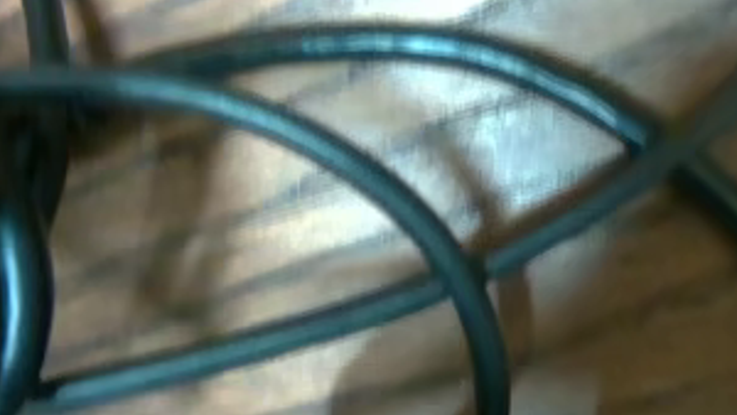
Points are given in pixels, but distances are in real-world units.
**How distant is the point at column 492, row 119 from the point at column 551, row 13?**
Around 0.014m.

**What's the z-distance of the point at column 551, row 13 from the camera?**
Around 0.093m.

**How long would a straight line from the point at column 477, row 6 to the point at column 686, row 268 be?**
Around 0.041m.

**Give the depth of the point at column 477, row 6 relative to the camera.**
Around 0.096m.

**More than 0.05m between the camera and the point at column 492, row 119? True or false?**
True.

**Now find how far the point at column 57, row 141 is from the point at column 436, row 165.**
Around 0.051m.

